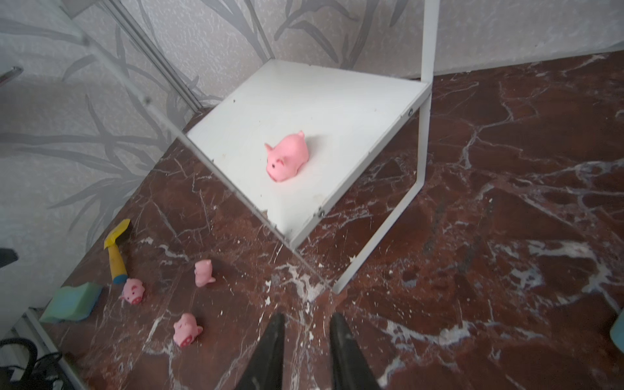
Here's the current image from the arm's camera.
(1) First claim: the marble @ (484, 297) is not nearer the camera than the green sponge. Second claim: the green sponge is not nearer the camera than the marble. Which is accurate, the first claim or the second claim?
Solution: the second claim
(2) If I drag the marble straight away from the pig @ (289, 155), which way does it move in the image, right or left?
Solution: right
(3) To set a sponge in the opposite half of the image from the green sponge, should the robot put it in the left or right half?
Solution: right
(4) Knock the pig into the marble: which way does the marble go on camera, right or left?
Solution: right
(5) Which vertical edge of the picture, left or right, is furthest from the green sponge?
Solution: right
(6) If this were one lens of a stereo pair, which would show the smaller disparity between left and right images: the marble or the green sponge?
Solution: the green sponge
